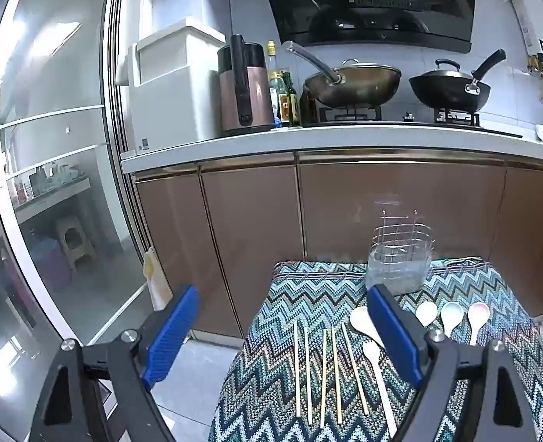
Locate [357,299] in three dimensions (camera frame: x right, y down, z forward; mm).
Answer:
(183, 168, 469)

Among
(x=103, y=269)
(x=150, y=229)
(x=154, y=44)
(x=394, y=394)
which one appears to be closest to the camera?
(x=394, y=394)

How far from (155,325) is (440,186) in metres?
0.601

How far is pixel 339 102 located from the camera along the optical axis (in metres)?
0.678

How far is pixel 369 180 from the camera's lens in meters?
0.509

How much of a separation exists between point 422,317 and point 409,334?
408 millimetres

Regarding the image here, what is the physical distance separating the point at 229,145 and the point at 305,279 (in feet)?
1.213

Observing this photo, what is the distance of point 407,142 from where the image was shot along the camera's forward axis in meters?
0.444

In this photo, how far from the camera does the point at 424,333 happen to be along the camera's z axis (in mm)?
68

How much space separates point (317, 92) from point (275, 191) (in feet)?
1.208

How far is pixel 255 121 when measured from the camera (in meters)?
0.575

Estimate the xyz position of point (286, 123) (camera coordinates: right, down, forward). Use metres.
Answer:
(0.053, -0.357, 0.831)

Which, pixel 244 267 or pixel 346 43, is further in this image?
pixel 346 43

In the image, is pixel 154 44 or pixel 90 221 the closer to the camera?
pixel 154 44

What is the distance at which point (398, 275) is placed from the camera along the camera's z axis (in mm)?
429

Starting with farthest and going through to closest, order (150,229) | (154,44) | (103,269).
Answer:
(103,269) → (150,229) → (154,44)

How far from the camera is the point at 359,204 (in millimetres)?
540

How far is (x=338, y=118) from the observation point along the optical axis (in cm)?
74.1

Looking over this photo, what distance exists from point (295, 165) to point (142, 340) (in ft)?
1.677

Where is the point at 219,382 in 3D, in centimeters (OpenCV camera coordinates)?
(-20.9, 62.5, 76.4)

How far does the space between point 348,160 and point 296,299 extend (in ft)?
1.072

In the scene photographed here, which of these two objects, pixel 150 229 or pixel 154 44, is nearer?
pixel 154 44

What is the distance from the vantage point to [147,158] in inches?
24.70
